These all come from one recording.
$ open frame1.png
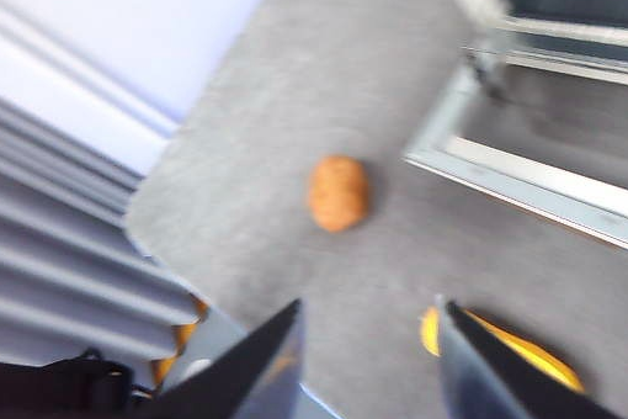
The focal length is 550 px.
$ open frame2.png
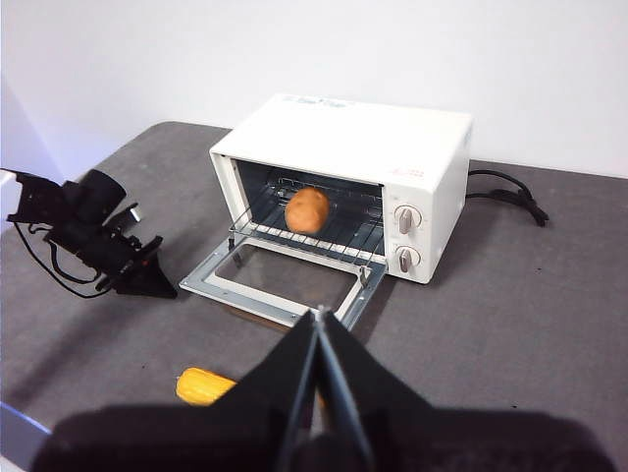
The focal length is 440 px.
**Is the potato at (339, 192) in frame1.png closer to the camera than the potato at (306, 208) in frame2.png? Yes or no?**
yes

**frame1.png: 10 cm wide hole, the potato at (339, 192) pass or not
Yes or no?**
yes

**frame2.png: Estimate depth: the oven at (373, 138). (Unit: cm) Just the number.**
65.9

